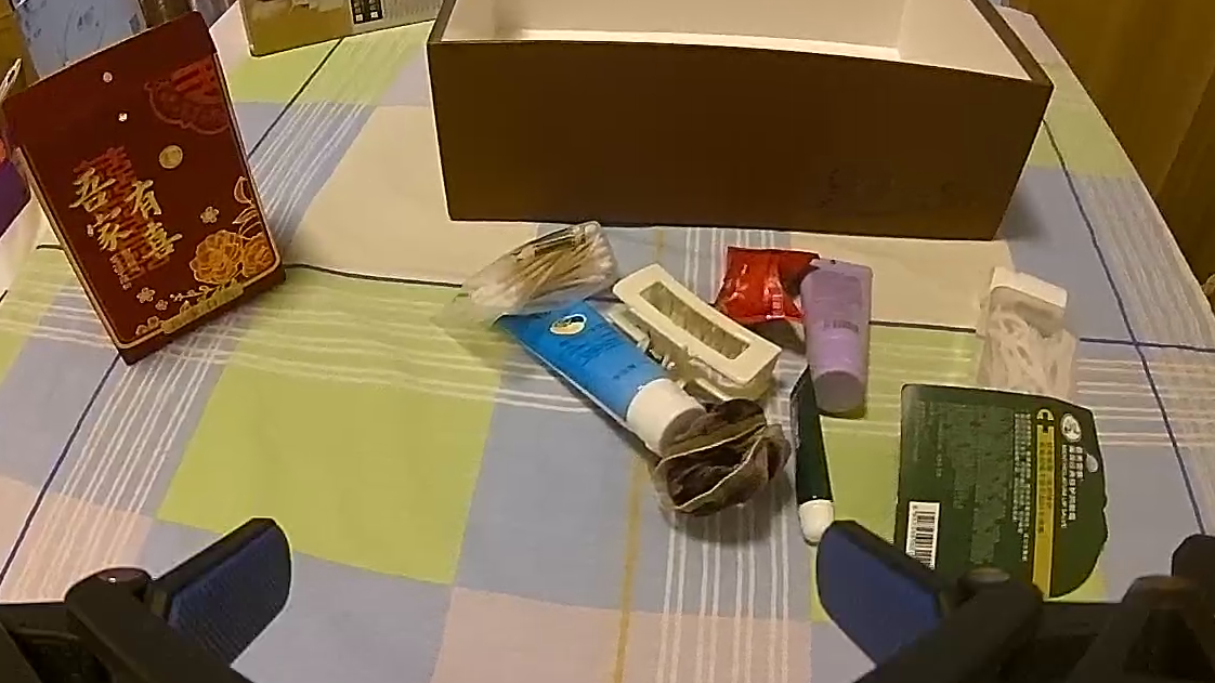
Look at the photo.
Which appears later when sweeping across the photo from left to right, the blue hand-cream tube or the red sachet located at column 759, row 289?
the red sachet
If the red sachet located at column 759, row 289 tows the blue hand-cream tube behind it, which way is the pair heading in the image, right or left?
right
